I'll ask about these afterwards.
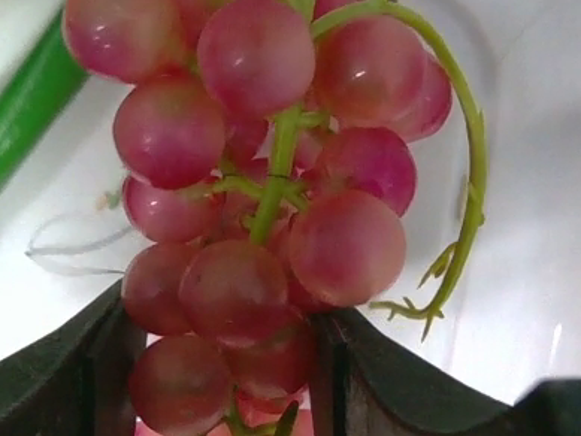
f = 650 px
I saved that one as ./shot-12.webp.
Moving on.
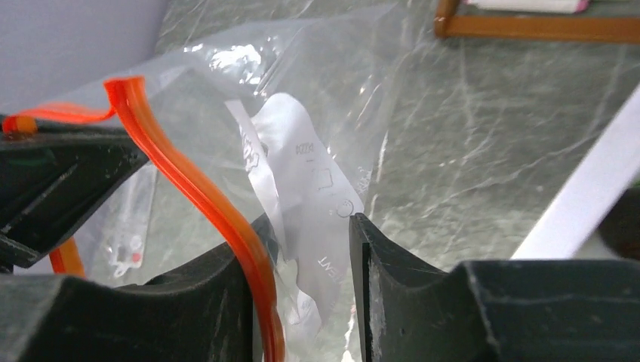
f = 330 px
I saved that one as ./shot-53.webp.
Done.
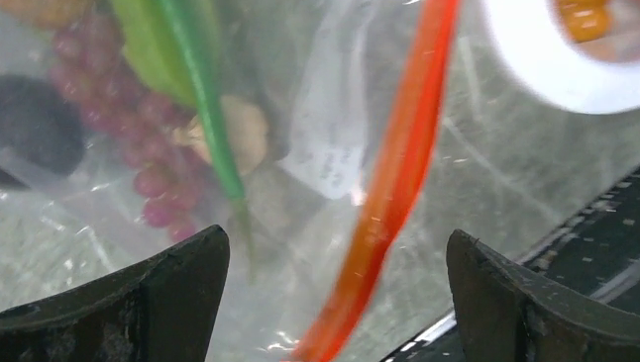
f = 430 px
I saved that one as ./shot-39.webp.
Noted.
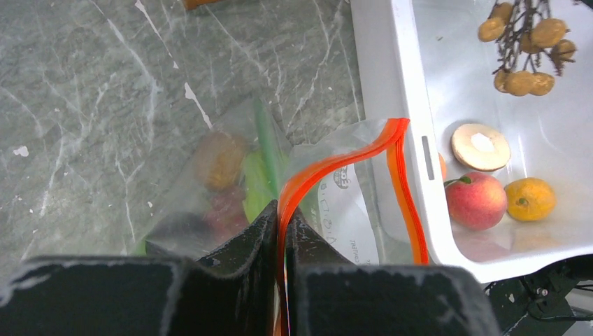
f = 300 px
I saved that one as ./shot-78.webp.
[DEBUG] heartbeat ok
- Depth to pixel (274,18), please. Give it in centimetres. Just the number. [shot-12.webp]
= 9.8
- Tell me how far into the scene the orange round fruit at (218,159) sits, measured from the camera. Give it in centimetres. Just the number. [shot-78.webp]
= 35.2
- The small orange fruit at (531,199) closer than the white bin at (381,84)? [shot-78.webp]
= no
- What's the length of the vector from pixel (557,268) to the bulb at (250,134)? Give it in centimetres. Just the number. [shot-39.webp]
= 24.7
